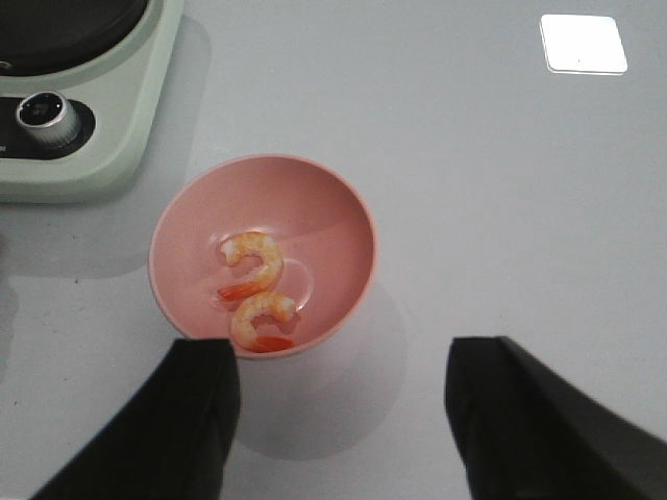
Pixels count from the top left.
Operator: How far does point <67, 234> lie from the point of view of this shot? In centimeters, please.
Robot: 37.4 cm
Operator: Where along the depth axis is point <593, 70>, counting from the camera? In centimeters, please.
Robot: 44.7 cm
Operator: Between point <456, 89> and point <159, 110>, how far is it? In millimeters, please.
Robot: 250 mm
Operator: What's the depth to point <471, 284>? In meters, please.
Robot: 0.354 m
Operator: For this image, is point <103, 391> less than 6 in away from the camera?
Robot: No
